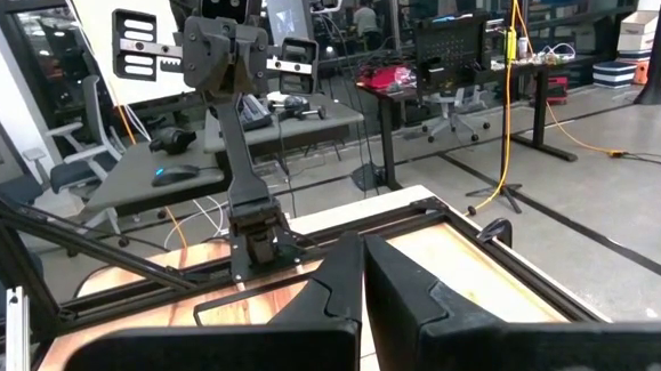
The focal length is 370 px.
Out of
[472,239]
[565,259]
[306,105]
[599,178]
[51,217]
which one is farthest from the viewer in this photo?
[599,178]

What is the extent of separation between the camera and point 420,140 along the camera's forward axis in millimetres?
3736

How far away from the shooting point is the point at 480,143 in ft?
11.489

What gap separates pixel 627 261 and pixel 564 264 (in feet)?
0.918

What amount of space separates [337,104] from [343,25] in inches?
101.20

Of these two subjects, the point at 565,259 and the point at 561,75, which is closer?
the point at 565,259

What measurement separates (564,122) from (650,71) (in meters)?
1.145

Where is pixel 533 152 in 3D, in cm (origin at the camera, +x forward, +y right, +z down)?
(314.0, 174.6, -28.5)

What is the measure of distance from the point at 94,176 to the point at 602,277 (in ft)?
9.883

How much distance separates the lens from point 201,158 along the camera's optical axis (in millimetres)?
1160

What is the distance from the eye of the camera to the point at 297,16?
3.484ft

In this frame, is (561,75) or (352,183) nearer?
(352,183)

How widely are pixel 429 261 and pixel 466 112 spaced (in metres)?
3.402

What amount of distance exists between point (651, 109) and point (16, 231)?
4914mm

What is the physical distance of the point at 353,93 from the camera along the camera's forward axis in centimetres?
363.4

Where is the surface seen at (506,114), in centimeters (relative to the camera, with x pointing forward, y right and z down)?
(244.4, 117.4, -47.3)

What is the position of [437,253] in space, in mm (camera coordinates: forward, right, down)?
(659, 192, 122)

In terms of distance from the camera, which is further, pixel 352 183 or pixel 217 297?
pixel 352 183

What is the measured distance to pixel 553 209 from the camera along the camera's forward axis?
7.531 feet

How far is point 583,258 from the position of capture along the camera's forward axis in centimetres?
183.8

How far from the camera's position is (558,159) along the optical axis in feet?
9.654

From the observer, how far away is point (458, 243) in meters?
0.678

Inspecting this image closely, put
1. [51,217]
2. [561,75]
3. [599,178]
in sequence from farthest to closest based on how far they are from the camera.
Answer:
[561,75], [599,178], [51,217]
